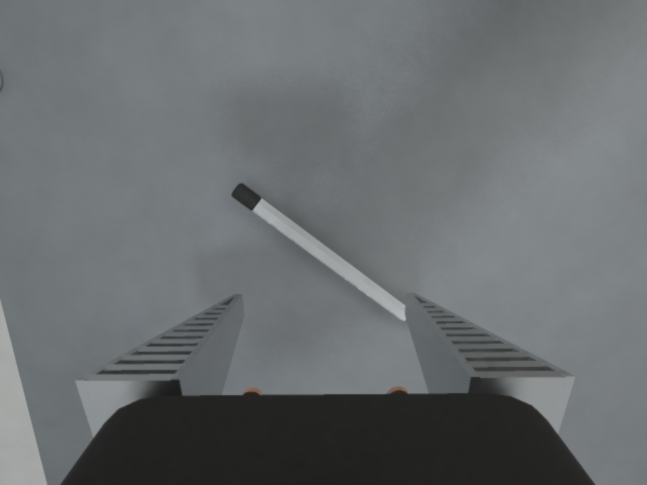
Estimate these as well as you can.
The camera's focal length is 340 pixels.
Ignoring sideways offset, the pencil is ahead of the fingertips along the gripper's pointing direction by 49 millimeters.
The side-to-side move that centers the gripper on the pencil is 3 millimeters to the left.
For the TCP to aim directly at the surface at 302,13, the required in-plane correction is 10 millimeters to the left and 125 millimeters up.
The end effector reaches the surface at 505,190 with its fingertips after moving 101 millimeters to the right, 40 millimeters up and 54 millimeters forward.
To center the surface at 378,182 on the tool axis, the gripper moves 30 millimeters to the right and 44 millimeters up.
The fingertips would draw even with the surface at 378,182 after a forward move of 56 millimeters.
